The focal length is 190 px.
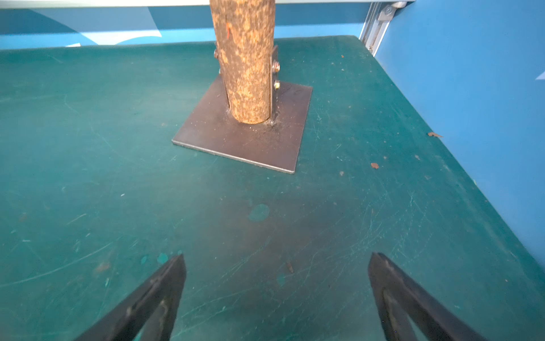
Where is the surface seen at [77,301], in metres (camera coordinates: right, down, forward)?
(-0.146, 0.096, 0.143)

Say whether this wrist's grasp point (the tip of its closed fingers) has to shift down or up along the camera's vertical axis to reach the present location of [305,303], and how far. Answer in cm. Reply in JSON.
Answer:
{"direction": "down", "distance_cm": 5.2}

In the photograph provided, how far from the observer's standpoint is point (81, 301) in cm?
14.3

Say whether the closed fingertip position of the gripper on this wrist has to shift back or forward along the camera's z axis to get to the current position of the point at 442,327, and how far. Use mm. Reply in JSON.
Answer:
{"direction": "back", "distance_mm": 38}

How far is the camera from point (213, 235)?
0.174 metres

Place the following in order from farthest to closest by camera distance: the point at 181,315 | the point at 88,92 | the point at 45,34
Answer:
the point at 45,34 > the point at 88,92 > the point at 181,315

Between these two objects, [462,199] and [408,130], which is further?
[408,130]

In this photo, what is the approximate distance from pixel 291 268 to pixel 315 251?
26 mm

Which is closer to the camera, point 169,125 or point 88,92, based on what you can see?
point 169,125

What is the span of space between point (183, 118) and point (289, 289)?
224mm

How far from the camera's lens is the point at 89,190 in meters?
0.191

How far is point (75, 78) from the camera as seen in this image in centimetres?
29.0

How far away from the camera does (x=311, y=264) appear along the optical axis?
0.543 ft

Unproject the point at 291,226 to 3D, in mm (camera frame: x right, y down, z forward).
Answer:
(19, 56, 183)

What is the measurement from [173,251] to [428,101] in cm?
38.8

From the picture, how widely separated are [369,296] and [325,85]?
268 mm

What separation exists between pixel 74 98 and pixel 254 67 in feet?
0.881

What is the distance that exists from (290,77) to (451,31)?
0.222 meters

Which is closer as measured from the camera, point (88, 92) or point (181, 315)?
point (181, 315)

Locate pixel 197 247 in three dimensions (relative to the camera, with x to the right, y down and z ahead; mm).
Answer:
(-65, 69, 168)

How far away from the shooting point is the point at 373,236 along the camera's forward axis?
0.597 ft

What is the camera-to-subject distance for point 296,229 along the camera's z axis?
182 millimetres

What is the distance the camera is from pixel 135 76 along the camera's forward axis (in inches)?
11.82

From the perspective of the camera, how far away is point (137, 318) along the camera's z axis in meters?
0.066

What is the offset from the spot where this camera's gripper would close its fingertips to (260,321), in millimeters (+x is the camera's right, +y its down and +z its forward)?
(-9, 59, 47)

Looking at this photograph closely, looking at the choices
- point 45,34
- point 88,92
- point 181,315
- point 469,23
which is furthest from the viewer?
point 45,34

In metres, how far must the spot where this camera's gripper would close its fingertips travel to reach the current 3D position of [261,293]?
0.073
